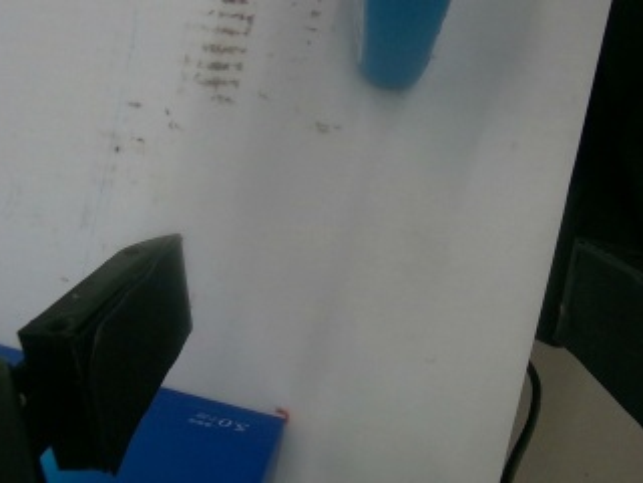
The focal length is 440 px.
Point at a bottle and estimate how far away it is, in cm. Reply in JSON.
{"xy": [398, 25], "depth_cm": 20.7}
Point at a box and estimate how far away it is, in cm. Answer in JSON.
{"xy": [205, 441], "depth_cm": 23.5}
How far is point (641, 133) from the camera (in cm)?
38.7
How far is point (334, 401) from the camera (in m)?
0.282
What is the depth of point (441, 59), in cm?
28.1
